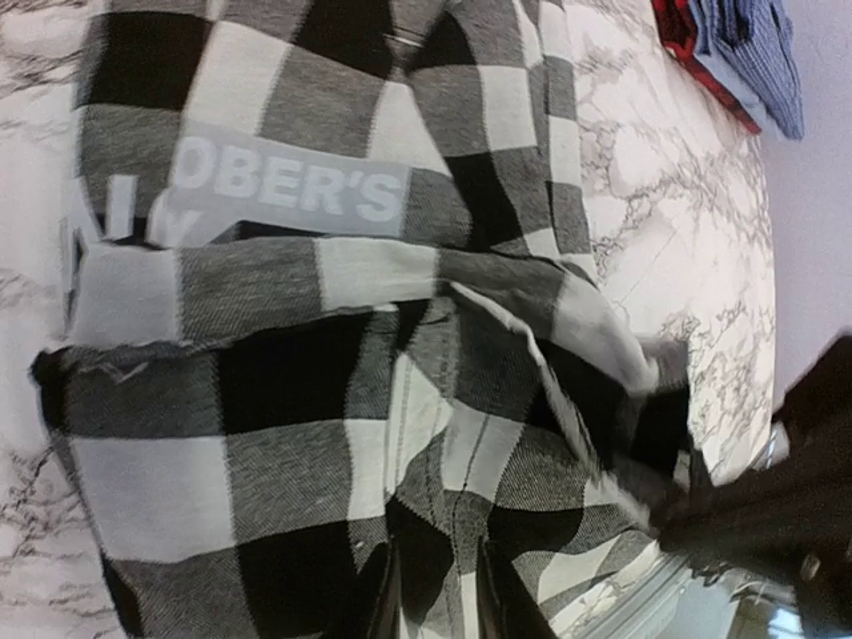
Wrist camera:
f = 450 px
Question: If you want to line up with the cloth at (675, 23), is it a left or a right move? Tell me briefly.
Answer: Confirmed: right.

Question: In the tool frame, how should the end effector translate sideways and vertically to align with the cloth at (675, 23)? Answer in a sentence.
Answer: The gripper should go 21cm right and 21cm up.

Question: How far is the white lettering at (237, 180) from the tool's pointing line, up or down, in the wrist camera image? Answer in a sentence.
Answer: Offset is 8cm up.

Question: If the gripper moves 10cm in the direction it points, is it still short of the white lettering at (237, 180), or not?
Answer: No

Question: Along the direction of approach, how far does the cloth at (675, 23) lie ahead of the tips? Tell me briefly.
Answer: 32cm more.

